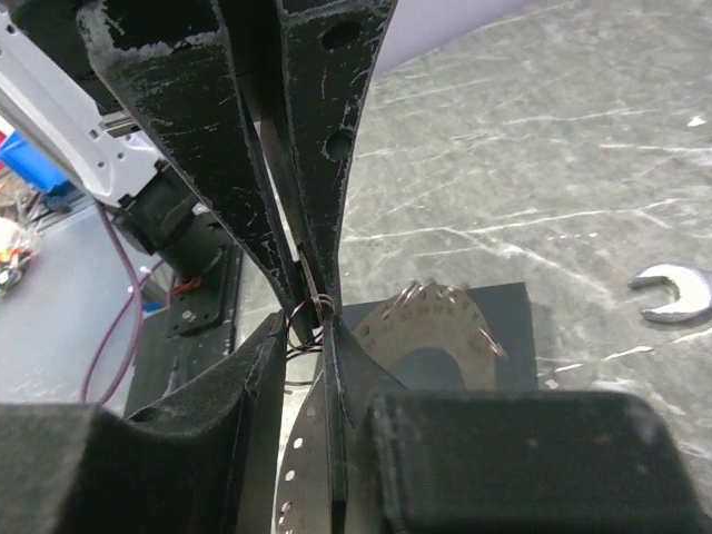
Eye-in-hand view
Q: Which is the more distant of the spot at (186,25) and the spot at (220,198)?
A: The spot at (220,198) is the farther one.
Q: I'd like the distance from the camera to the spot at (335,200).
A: Around 12.8 cm.
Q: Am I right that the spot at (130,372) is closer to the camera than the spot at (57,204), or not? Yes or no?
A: yes
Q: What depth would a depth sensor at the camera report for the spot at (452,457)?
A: Around 3.2 cm.
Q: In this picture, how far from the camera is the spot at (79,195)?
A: 89.6 cm.
